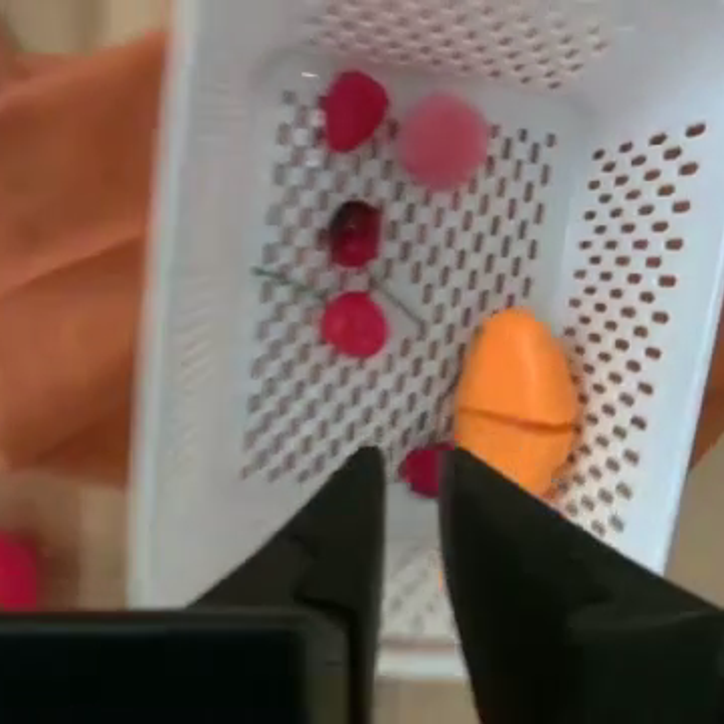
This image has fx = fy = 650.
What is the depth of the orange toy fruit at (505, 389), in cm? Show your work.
True size ≈ 4.3 cm
Opposite edges: (464, 369), (574, 424)
Size in the image = √((574 - 464)² + (424 - 369)²) = 123 px
Depth = focal length · true size / size in the image = 650 · 4.3 / 123 = 22.7 cm
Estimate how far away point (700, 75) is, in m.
0.180
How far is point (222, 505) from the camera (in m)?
0.261
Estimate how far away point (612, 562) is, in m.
0.067
